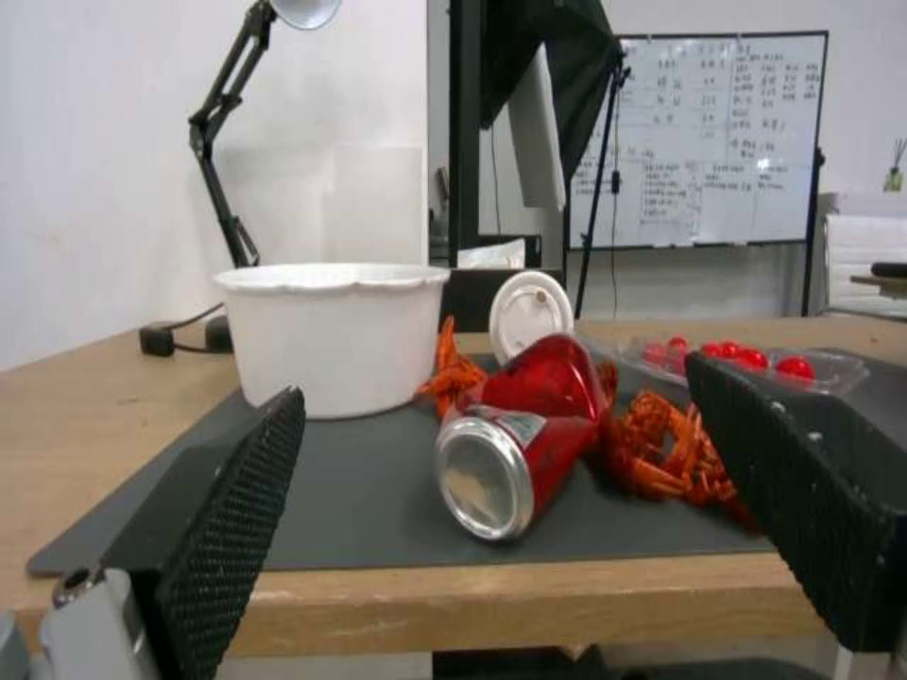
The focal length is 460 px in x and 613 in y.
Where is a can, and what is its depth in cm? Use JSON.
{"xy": [502, 461], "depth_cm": 20.6}
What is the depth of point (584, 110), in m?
1.39
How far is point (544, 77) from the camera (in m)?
1.26
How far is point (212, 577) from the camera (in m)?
0.08
